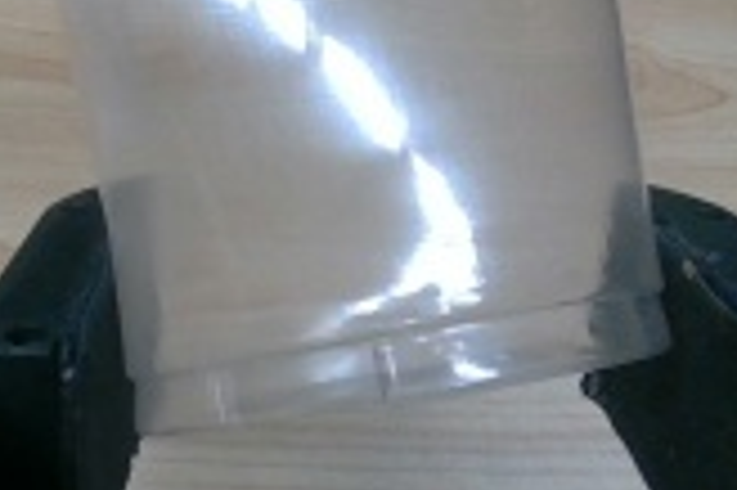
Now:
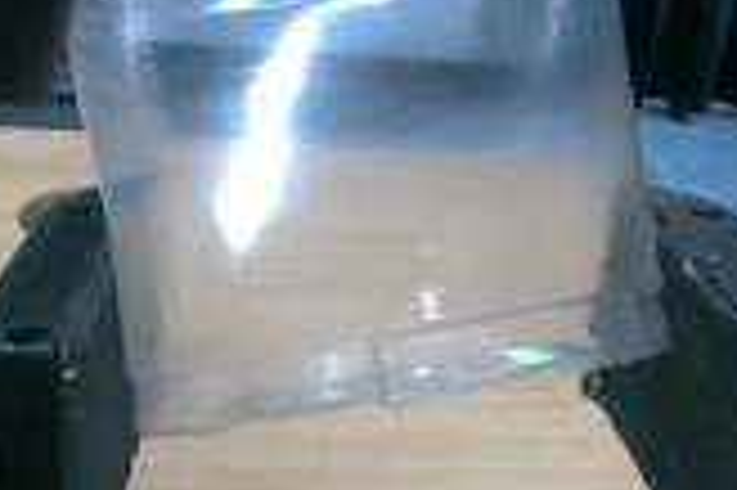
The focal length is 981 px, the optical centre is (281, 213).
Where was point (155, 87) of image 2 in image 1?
moved
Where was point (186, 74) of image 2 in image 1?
moved
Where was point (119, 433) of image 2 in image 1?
on the gripper
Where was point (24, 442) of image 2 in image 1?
on the gripper
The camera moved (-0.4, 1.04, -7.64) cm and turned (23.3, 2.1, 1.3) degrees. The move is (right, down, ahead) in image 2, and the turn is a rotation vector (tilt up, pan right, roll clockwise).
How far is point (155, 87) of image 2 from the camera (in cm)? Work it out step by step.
Match in image 1: it moved, so can't triangulate
Depth ≈ 7.9 cm
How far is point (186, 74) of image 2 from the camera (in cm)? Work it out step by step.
Match in image 1: it moved, so can't triangulate
Depth ≈ 7.9 cm
